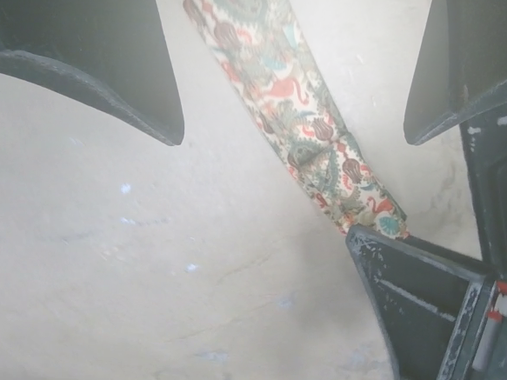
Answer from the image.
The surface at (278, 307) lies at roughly 299 mm from the camera.
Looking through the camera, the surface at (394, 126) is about 262 mm away.
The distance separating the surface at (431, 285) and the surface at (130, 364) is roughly 218 mm.
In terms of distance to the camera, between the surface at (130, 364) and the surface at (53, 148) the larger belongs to the surface at (130, 364).
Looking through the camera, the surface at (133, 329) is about 273 mm away.
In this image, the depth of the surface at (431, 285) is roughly 187 mm.
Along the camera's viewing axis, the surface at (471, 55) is 88 mm out.
